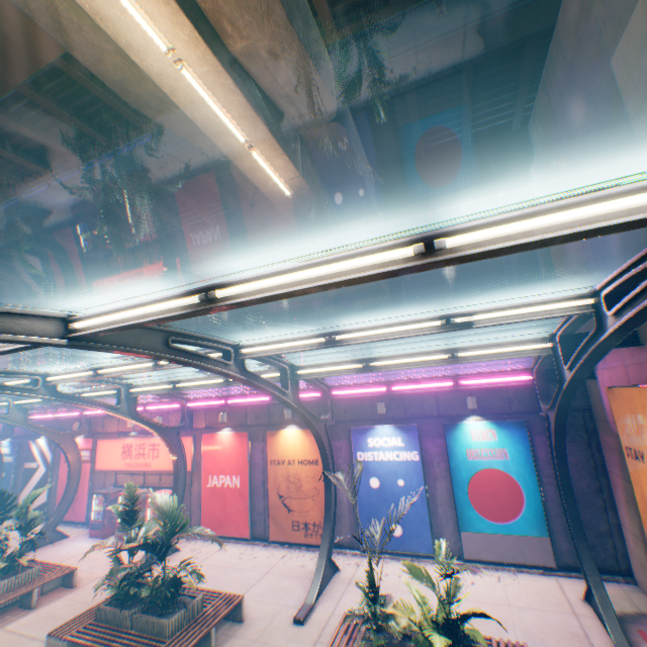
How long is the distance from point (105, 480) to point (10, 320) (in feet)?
59.7

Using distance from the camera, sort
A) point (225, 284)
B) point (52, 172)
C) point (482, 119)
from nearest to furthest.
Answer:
point (225, 284), point (482, 119), point (52, 172)

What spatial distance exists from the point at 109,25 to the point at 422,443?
13.8 meters

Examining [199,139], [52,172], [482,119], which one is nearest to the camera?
[199,139]

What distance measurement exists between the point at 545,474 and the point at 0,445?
93.0 feet

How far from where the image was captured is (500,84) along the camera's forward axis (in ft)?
35.8

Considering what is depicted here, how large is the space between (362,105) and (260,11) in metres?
5.63

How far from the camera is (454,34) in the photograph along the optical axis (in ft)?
33.2

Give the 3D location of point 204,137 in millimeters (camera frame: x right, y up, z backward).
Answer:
(-3554, 5551, -9680)

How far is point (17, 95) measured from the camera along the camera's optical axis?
10.1 metres

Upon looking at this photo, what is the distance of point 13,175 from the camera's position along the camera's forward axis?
1340 centimetres

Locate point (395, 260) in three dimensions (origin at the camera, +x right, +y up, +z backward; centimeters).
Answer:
(64, 56, -287)

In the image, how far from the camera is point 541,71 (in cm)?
1051

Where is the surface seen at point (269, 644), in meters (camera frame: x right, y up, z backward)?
(-1.32, -7.84, -7.90)

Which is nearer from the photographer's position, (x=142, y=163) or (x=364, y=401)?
(x=364, y=401)

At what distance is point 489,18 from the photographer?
9.77m

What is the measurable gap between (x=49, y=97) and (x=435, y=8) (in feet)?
41.3

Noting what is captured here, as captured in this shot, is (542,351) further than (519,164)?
No

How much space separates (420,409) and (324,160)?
381 inches

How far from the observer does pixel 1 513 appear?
1186 centimetres

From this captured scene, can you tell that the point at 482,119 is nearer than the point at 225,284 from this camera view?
No

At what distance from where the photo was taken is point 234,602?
28.4 feet

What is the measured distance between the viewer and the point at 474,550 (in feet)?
35.3
